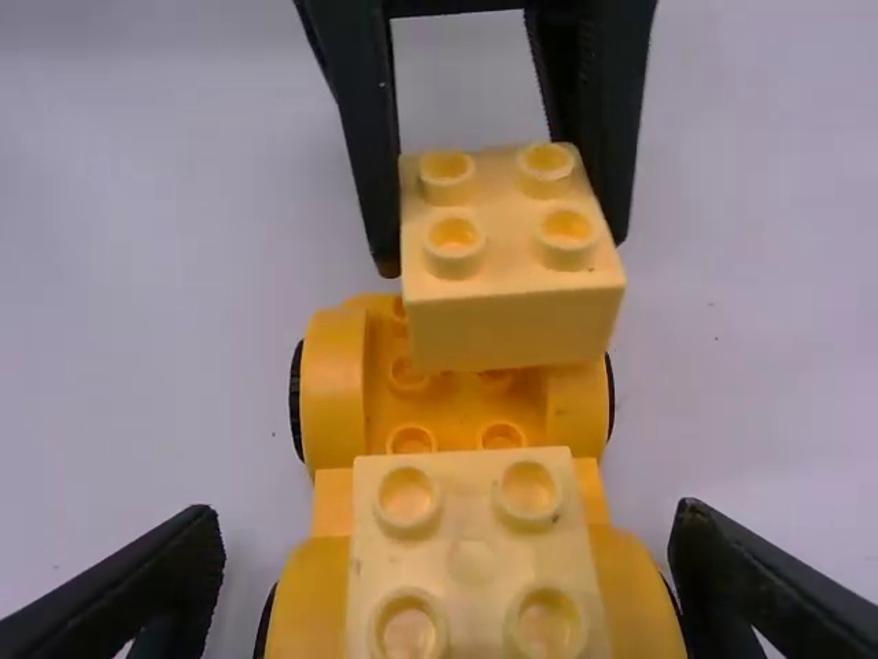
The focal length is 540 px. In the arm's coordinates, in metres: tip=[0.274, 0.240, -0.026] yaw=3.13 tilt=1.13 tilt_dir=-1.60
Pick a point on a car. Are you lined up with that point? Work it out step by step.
Car: at (335, 398)
Going straight down, the gripper lands at: (444, 533)
Error right in the picture ≈ -0.019 m
Error up in the picture ≈ 0.020 m
Picture right, in the arm's axes = (cos(yaw), sin(yaw)) = (cos(3.13), sin(3.13)) = (-1.000, 0.012)
Picture up, in the arm's axes = (-sin(yaw), cos(yaw)) = (-0.012, -1.000)
Move = error right × picture right + error up × picture up = -0.019 × (-1.000, 0.012) + 0.020 × (-0.012, -1.000) = (0.019, -0.020) m
Goal = tip + move = (0.274, 0.240) + (0.019, -0.020) = (0.293, 0.220) m
Length of the move = √(0.019² + (-0.020)²) = 0.028 m
Lined up (within 0.02 m)? 0.028 ≥ 0.02, so no
